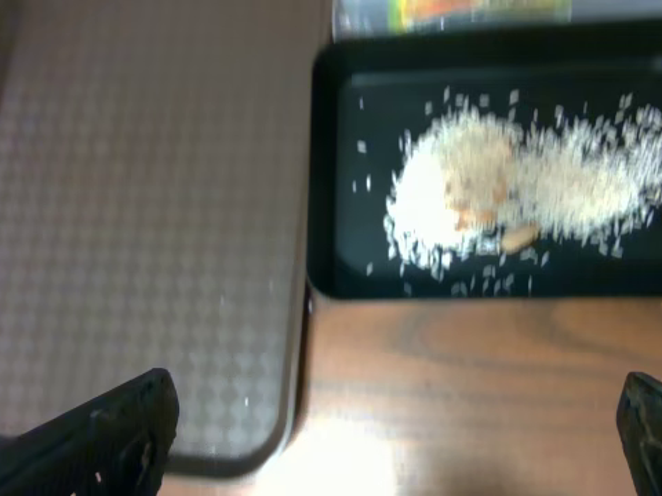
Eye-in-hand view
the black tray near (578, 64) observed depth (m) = 0.328
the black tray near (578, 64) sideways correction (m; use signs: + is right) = 0.136
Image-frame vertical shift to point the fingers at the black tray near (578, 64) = up
